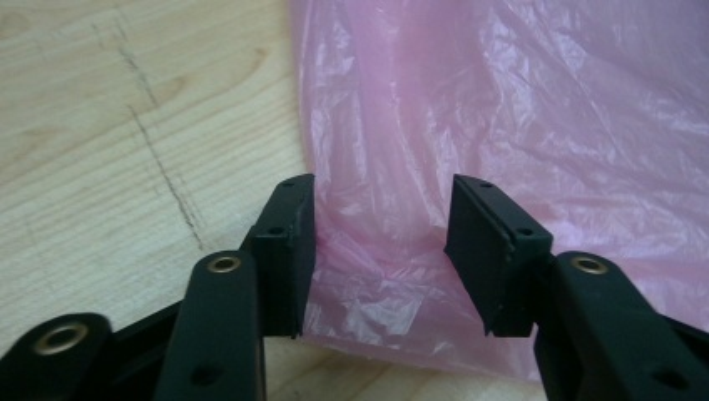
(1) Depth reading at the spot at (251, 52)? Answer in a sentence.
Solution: It's roughly 15.1 cm from the lens.
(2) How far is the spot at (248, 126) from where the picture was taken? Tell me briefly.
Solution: About 13.5 cm.
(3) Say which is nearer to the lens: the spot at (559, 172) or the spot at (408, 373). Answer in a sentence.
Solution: Pretty sure it's the spot at (408, 373).
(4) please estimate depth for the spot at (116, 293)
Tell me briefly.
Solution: Approximately 10.4 cm.
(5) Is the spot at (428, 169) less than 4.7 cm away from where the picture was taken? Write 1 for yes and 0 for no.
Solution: 0
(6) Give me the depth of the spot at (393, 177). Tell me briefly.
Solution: 11.2 cm.
